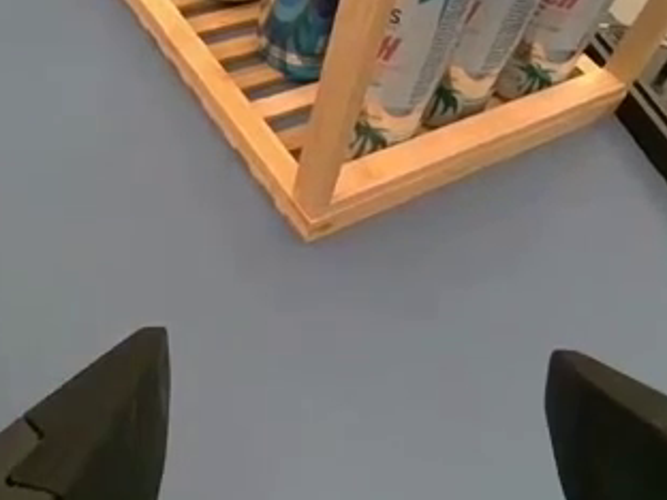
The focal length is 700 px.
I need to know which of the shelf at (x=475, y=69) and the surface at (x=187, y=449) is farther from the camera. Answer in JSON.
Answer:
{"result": "shelf at (x=475, y=69)"}
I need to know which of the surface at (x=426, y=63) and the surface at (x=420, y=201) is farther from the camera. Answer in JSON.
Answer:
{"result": "surface at (x=420, y=201)"}
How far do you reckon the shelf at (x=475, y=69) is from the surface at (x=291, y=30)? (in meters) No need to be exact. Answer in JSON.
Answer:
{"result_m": 0.11}
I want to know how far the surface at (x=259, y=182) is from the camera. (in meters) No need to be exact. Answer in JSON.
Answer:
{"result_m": 0.37}
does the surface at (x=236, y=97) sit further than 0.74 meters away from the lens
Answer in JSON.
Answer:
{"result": false}
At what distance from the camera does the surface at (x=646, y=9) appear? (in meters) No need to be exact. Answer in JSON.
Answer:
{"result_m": 0.42}
